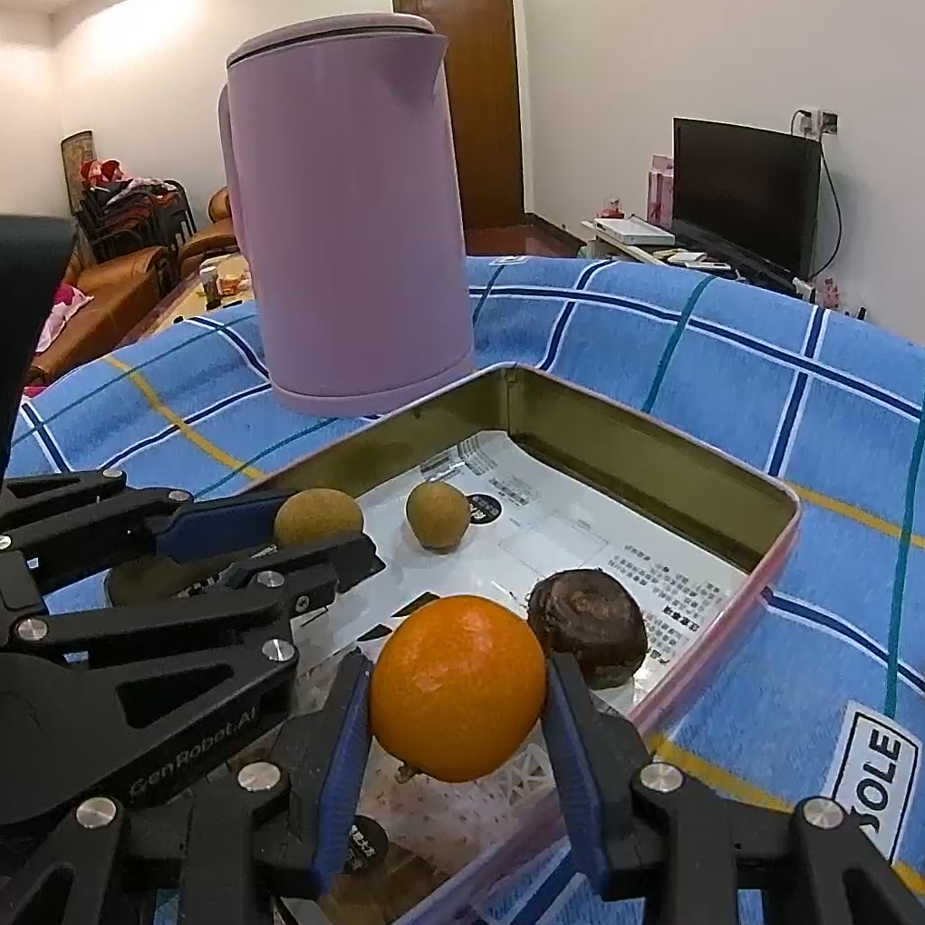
### Tell me how wide the orange @ x=459, y=678 is. (Unit: centimeters)
Somewhere near 3.4 cm.

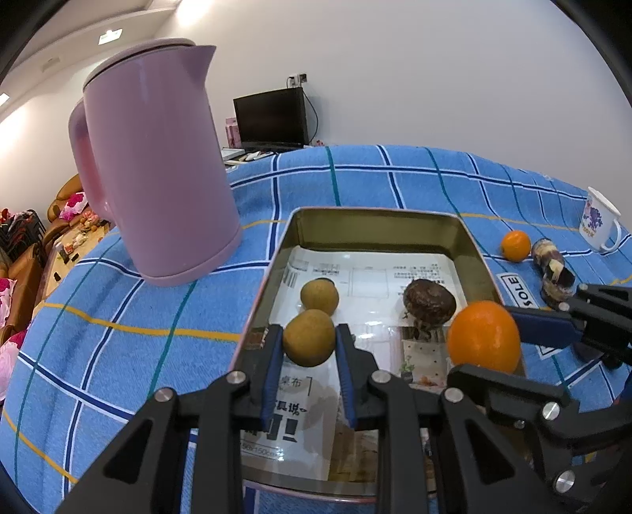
### Tell me how wide the round brown fruit @ x=310, y=334 is. (Unit: centimeters)
Somewhere near 2.6 cm.

